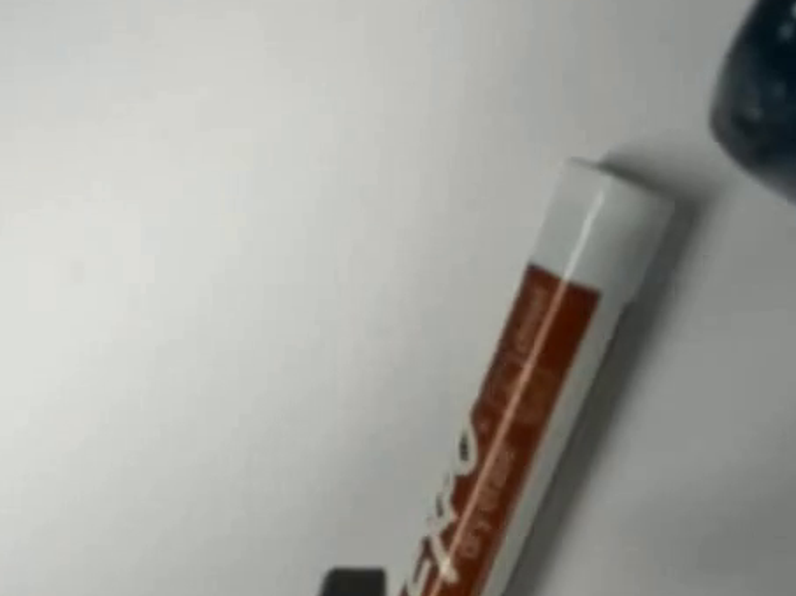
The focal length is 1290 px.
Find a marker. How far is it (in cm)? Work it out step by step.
Pixel: (607, 222)
Endpoints: (452, 457), (543, 495)
Size in the image = √((543 - 452)² + (495 - 457)²) = 99 px
True size ≈ 1.6 cm
Depth = focal length · true size / size in the image = 1290 · 1.6 / 99 = 20.8 cm
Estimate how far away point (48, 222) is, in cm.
23.4
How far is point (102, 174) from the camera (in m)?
0.230
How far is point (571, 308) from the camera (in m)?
0.203
